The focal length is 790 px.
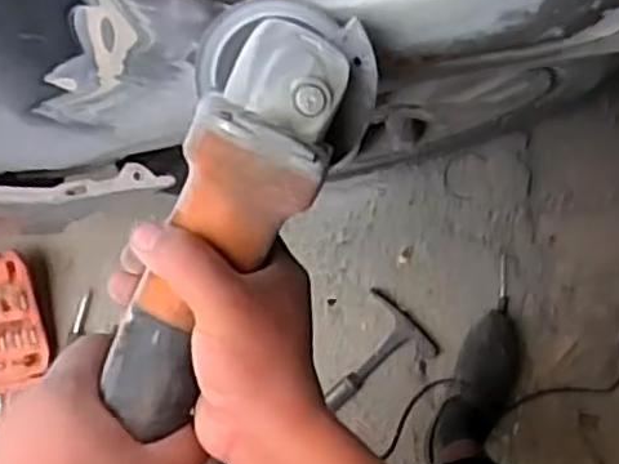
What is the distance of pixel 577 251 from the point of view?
51.59 inches

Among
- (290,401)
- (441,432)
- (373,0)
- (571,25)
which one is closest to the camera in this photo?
(290,401)

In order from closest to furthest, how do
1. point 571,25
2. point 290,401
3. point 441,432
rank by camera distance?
point 290,401
point 571,25
point 441,432

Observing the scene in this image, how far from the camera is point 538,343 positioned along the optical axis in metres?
1.316

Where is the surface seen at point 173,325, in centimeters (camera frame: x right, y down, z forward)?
(-6.7, 4.8, 41.1)

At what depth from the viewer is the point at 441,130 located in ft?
3.885

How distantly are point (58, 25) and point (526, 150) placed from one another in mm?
984

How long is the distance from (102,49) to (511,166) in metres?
0.939

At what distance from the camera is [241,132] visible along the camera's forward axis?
39.9cm

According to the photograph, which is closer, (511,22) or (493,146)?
(511,22)

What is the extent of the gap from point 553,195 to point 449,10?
878 millimetres

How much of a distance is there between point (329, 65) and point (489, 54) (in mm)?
196

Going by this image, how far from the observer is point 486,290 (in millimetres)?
1299

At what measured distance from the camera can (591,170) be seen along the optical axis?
1.318 metres

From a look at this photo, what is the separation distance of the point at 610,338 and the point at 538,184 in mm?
295

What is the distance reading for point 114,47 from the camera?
502 millimetres

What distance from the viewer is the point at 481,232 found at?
1.309 metres

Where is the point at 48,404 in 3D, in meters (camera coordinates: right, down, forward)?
(-0.128, 0.086, 0.411)

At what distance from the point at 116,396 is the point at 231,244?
98 millimetres

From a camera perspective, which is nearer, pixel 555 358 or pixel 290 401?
pixel 290 401

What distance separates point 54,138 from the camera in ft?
1.960

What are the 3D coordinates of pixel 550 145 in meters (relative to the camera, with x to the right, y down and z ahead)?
(0.414, -0.151, 1.319)
